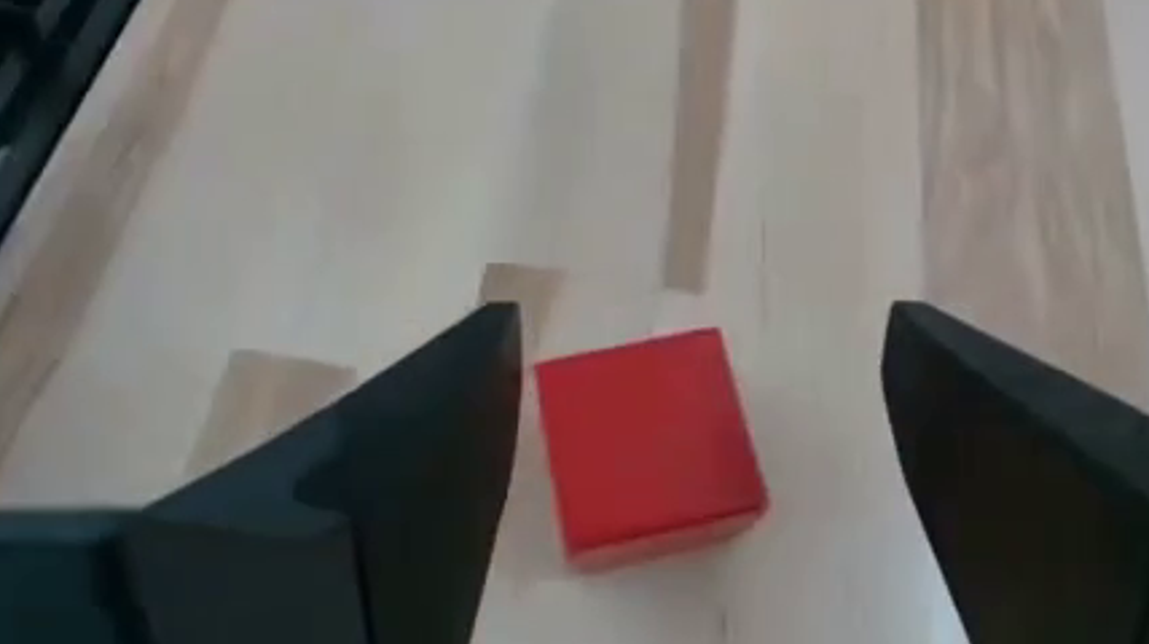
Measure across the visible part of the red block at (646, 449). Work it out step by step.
Real size ≈ 3.0 cm
Endpoints: (551, 470), (745, 429)
Size in pixels = √((745 - 551)² + (470 - 429)²) = 198 px
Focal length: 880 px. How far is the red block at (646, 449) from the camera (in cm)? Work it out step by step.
Depth = focal length × real size / size in pixels = 880 × 3.0 / 198 = 13.3 cm
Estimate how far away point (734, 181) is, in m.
0.19
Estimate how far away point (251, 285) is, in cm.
17.1
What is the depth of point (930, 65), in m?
0.20
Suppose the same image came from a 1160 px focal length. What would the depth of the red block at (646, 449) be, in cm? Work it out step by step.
Depth = focal length × real size / size in pixels = 1160 × 3.0 / 198 = 17.6 cm
